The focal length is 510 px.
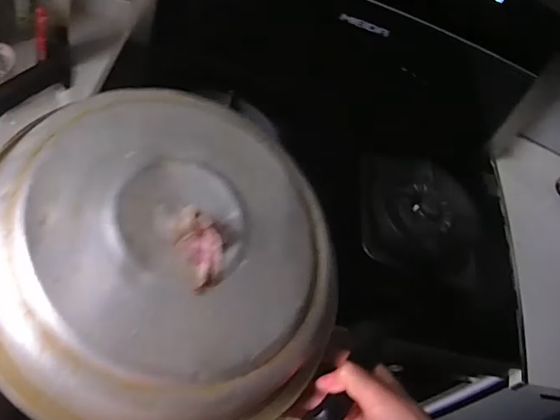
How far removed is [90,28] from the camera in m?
0.986

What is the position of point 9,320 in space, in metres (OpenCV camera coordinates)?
(-0.174, 0.076, 0.295)

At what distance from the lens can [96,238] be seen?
319mm

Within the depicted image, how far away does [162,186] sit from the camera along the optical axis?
0.353 meters

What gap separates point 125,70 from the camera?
0.949 m

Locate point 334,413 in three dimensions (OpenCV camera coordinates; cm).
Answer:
(4.6, 15.1, 36.0)

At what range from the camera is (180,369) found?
30.9cm

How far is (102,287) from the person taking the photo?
30.7 cm

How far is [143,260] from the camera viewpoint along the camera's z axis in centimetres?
32.4

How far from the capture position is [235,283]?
0.343 meters

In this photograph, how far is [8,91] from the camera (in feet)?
1.198
